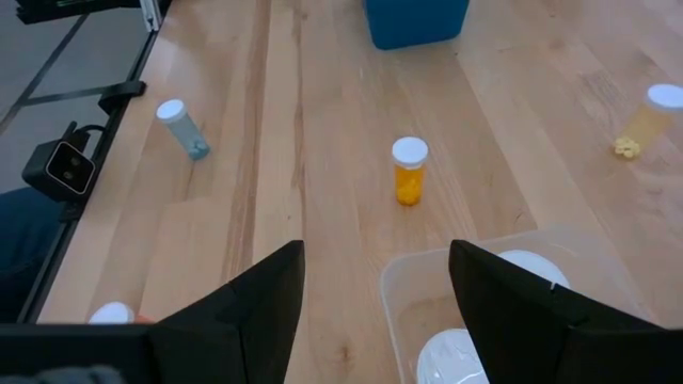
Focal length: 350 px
Suppose a camera move to centre the white cap seen at <665, 94> is too large. Which side of centre will the white cap seen at <665, 94> end up on, right or left?
[A] left [B] right
A
With zero at the image's left edge, would a horizontal ruler reading at the white cap seen at <665, 94> exceed one at the white-capped amber pill bottle seen at <409, 149>?
[A] no [B] yes
B
